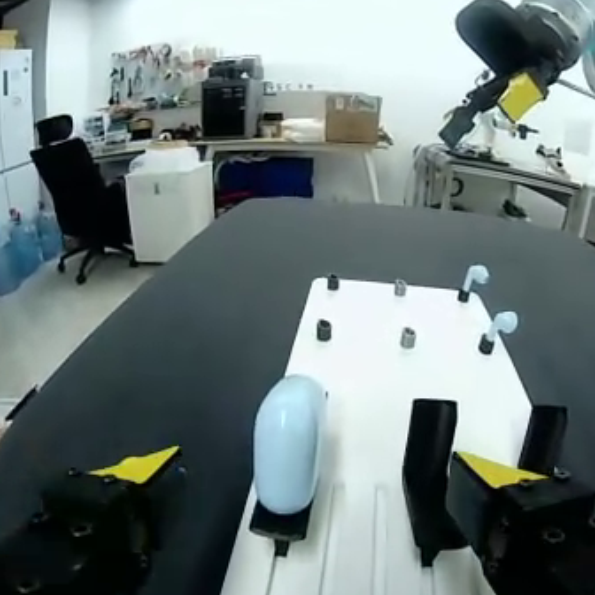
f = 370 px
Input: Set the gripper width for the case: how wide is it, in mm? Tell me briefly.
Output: Probably around 22 millimetres.
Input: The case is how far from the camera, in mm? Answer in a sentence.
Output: The case sits about 121 millimetres away.
